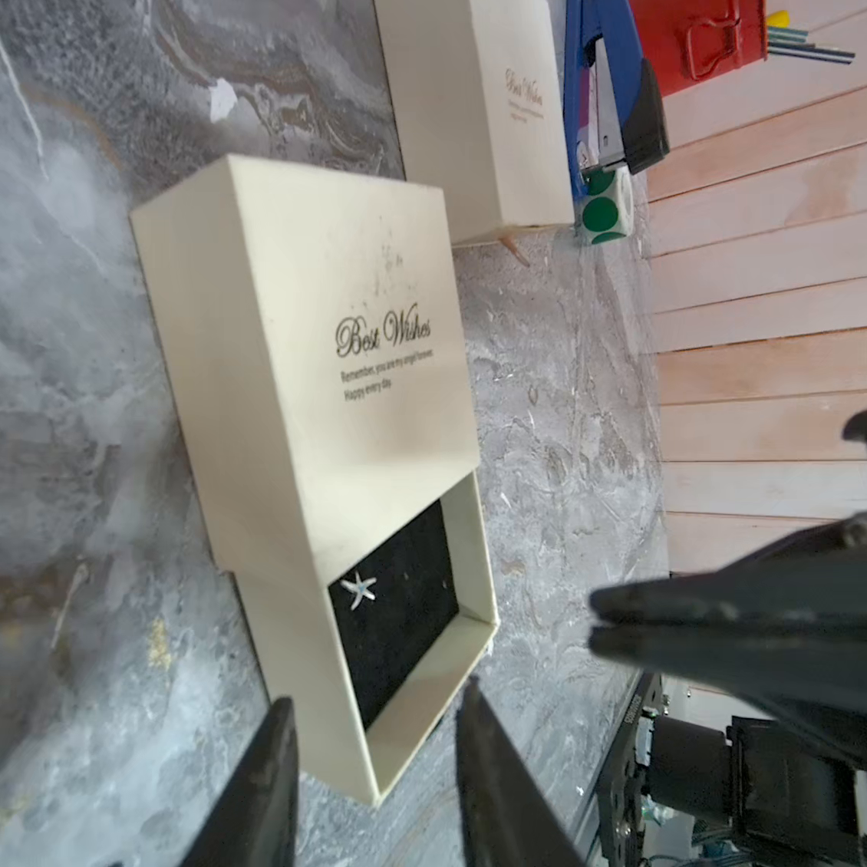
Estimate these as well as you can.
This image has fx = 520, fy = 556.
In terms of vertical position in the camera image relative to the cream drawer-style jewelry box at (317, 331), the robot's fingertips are further down.
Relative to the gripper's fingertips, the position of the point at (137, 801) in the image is lower.
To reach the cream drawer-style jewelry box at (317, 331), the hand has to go left.
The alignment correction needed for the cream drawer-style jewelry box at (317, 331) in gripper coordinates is 1 centimetre left and 6 centimetres up.
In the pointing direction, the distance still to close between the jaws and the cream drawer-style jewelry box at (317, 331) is 4 centimetres.
